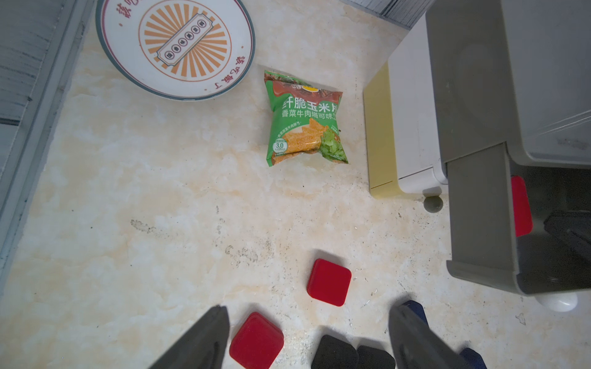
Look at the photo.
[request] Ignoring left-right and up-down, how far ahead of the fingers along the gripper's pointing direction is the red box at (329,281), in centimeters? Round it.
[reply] Close to 16 cm.
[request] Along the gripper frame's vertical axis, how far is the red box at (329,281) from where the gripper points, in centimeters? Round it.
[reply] You'd move 16 cm down.
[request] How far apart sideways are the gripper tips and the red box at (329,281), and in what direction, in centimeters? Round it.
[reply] My estimate is 4 cm to the right.
